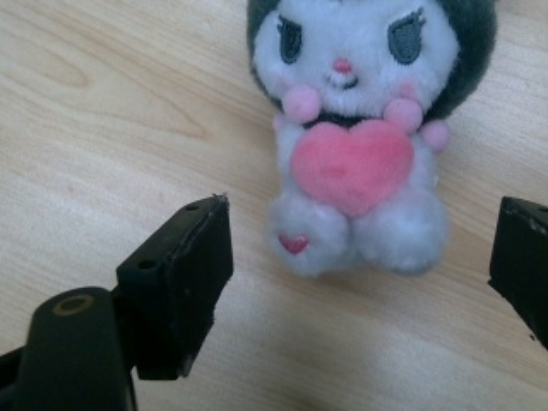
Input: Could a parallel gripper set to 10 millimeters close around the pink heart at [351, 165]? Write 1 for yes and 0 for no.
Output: 0
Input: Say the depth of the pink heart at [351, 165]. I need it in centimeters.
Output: 9.0 centimeters
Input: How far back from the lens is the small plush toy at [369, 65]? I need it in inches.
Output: 3.7 inches
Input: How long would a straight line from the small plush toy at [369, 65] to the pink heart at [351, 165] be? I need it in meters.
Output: 0.026 meters
